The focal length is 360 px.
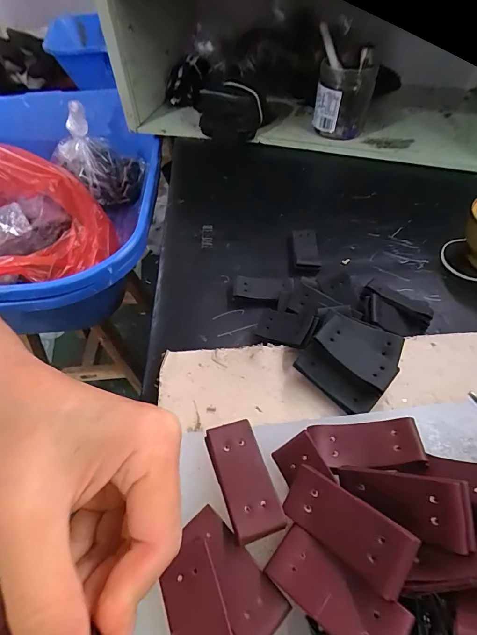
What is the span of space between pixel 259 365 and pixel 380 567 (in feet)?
0.506

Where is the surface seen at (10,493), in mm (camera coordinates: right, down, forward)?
(-72, 55, 114)

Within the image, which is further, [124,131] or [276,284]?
[124,131]

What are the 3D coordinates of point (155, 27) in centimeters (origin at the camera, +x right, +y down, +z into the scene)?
(-14.2, -49.4, 61.3)

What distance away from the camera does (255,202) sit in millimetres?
545

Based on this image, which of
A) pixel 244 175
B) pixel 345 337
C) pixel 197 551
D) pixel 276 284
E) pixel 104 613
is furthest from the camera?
pixel 244 175

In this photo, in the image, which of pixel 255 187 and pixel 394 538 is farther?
pixel 255 187

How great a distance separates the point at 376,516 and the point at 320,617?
1.94 inches

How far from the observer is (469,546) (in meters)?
0.149

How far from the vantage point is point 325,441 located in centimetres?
21.6

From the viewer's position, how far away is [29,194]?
0.612 metres

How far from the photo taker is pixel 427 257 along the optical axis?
1.328 feet

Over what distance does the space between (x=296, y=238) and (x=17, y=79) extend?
2.497 m

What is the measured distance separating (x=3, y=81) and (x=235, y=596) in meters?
2.863

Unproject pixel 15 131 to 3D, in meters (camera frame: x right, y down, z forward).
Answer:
(-0.490, -0.408, 0.791)

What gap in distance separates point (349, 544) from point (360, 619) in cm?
2.7

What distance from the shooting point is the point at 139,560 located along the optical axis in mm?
123

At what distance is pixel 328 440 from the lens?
0.711ft

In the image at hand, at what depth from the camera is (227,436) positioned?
21.9 cm

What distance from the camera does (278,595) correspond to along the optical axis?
174mm

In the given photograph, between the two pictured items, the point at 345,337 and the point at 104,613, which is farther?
the point at 345,337

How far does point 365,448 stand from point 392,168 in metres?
0.490

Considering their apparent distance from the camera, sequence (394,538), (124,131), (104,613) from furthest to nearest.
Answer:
(124,131) → (394,538) → (104,613)
